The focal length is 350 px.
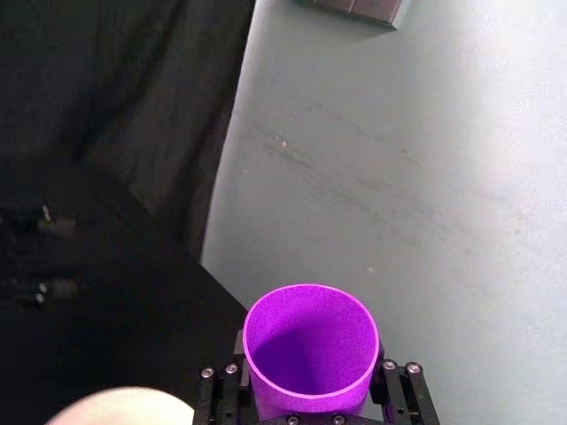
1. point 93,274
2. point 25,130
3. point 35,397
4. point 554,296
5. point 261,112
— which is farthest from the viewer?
point 261,112

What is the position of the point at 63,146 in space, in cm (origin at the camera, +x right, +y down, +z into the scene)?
(-48.1, -14.6, 75.7)

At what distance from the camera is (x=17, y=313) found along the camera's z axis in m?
0.401

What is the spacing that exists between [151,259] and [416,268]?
0.480m

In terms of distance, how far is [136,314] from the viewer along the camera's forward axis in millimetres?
462

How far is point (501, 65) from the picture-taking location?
551mm

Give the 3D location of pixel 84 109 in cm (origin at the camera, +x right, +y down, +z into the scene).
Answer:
(-42.7, -22.3, 74.4)

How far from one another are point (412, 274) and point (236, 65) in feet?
1.910

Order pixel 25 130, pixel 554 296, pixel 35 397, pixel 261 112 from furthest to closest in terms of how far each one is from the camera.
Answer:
pixel 261 112 → pixel 25 130 → pixel 554 296 → pixel 35 397

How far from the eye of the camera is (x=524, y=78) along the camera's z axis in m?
0.535

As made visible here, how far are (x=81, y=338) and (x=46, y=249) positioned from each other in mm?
178

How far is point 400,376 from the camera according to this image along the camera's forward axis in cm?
13.6

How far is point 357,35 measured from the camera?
69.2 cm

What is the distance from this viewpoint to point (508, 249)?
0.569 m

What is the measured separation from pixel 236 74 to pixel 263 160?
0.208 m

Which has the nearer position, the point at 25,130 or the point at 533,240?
the point at 533,240

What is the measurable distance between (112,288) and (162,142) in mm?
470

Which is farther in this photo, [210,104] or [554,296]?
[210,104]

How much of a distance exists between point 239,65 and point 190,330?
579 mm

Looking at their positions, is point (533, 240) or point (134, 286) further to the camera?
point (533, 240)

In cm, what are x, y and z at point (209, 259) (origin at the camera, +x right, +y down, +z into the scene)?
(-21.9, 14.0, 104.2)

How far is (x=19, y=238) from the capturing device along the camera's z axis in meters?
0.345

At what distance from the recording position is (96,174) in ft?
2.459
